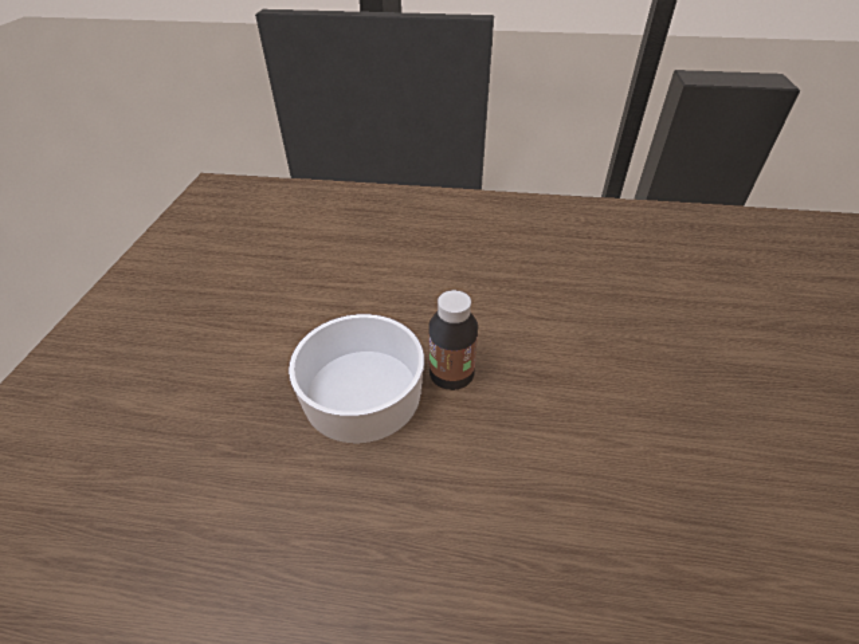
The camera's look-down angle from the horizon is 44°.
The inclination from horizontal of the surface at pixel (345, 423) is 86°.
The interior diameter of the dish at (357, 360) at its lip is 117 mm.
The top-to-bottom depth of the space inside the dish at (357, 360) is 48 mm.
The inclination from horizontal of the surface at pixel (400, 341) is 86°.
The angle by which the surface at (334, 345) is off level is 85°.
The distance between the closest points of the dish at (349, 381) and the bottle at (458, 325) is 9 mm.
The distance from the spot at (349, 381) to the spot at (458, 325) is 137 mm.
